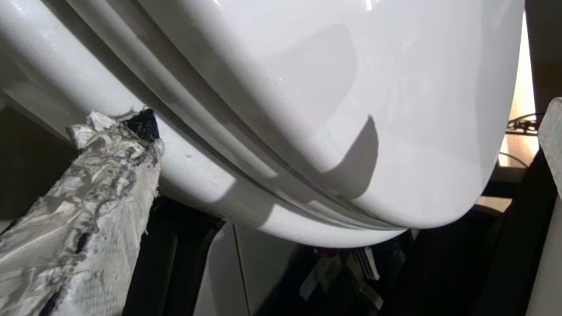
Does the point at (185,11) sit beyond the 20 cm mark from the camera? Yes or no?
No

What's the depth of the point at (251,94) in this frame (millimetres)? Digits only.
133

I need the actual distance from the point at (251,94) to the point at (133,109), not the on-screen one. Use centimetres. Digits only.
3.1

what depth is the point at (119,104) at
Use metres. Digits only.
0.131

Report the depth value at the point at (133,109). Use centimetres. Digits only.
13.3

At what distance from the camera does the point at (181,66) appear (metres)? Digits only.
0.130

